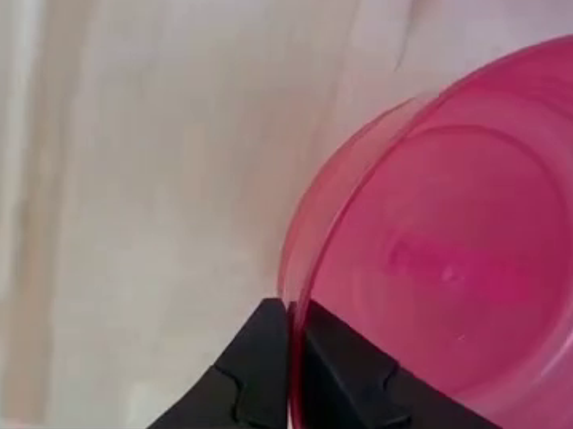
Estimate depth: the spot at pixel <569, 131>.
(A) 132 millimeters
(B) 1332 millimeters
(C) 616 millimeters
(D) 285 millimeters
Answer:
A
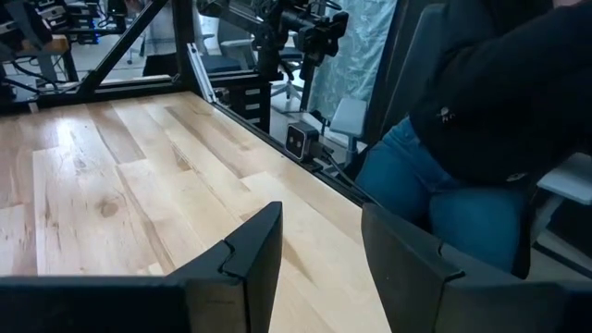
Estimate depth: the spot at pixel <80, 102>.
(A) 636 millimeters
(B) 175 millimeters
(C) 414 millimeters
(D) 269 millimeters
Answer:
A
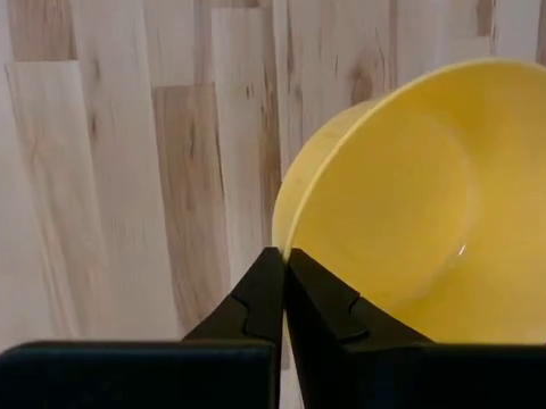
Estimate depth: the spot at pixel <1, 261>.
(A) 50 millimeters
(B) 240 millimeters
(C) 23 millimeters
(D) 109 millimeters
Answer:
B
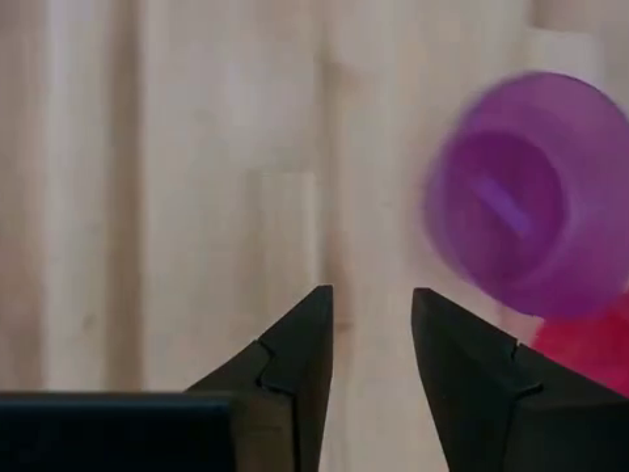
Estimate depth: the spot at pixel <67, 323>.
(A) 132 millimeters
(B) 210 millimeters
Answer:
B
